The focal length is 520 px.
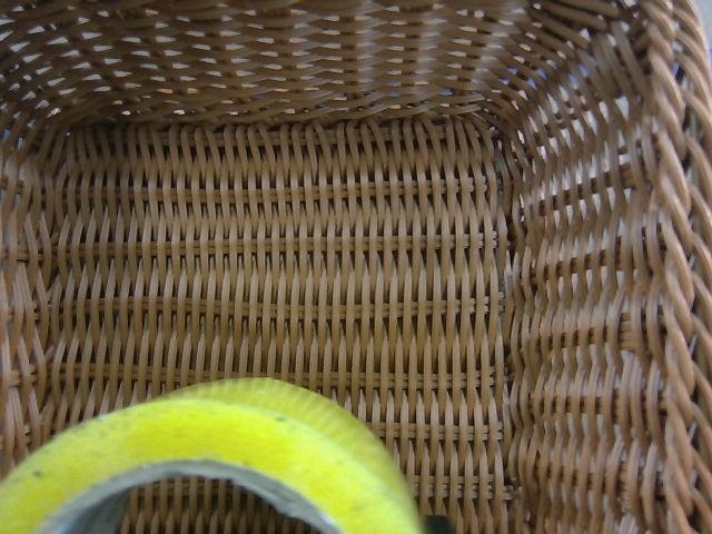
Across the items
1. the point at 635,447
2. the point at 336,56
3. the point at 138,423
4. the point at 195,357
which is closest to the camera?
the point at 138,423

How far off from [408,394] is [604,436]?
0.216 ft

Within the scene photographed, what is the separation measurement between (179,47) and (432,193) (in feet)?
0.33

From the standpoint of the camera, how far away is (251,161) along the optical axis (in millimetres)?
200

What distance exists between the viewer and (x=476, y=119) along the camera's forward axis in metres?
0.20

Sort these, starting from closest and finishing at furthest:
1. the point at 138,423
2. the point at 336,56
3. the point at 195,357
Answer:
the point at 138,423
the point at 336,56
the point at 195,357

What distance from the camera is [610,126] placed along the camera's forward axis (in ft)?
0.51

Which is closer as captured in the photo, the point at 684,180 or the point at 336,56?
the point at 684,180

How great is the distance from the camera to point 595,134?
16.1cm

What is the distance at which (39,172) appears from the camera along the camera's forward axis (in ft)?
0.63

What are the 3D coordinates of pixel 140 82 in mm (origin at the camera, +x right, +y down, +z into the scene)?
(-78, -67, 186)

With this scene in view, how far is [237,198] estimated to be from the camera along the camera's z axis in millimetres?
195

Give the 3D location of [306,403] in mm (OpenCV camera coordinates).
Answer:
(-13, 34, 132)

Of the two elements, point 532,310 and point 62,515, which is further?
point 532,310

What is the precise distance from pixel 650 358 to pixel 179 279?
0.514 ft

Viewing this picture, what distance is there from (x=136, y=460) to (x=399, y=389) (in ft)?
0.32

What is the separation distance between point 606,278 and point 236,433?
11.6 cm

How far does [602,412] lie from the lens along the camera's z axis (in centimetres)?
15.4

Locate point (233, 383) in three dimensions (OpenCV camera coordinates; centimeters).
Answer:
(-3.1, 2.9, 13.0)

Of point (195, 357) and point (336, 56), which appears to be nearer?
point (336, 56)

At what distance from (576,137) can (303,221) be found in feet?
0.32

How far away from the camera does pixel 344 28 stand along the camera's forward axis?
16.2cm

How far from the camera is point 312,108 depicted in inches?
7.66
